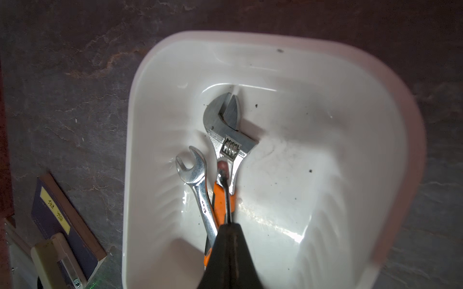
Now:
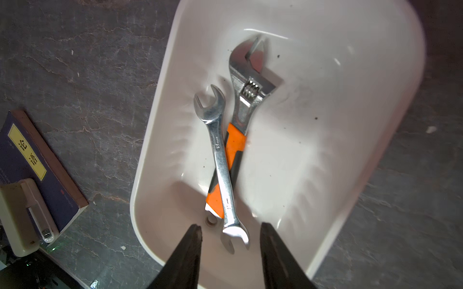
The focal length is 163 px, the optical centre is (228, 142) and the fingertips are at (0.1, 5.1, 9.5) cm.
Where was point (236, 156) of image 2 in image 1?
[225, 218]
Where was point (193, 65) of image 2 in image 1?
[165, 130]
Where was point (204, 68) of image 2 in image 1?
[180, 128]
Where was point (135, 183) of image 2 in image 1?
[123, 258]
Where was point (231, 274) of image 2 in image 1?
out of view
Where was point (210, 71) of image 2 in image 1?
[188, 128]
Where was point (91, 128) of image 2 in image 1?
[99, 186]
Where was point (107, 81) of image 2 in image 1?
[105, 144]
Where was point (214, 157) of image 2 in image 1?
[203, 220]
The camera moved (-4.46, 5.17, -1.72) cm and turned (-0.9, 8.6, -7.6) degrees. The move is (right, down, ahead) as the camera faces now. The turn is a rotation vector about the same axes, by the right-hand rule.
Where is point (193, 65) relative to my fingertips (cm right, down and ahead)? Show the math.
Same point in image 1: (165, 130)
Lens distortion: small
With the camera's turn undone = (165, 130) rotated by (0.9, -8.6, 7.6) degrees = (137, 116)
Disparity in x = 137 - 193 = -56 px
Pixels from centre = 137 - 228 = -91 px
Depth = (focal length · move right - pixels from centre · move ahead) / disparity = (163 · (-4.46) - (-91) · (-1.72)) / (-56) = (-726.98 - 156.52) / (-56) = -883.5 / (-56) = 15.8 cm
Right of the camera ≈ -3.4 cm
Down from the camera ≈ -7.0 cm
From the fingertips = (right, down, depth) - fingertips = (-3.4, -7.0, 15.8) - (0.1, 5.1, 9.5) = (-3.5, -12.1, 6.3) cm
Between the fingers? no
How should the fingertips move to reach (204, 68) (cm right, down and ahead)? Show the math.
Same point in image 1: (180, 128)
Lens distortion: small, but non-square pixels can throw off triangulation
Depth by eye ≈ 17.3 cm
Right of the camera ≈ -2.5 cm
Down from the camera ≈ -7.3 cm
From the fingertips = (right, down, depth) - fingertips = (-2.5, -7.3, 17.3) - (0.1, 5.1, 9.5) = (-2.6, -12.4, 7.8) cm
Between the fingers? no
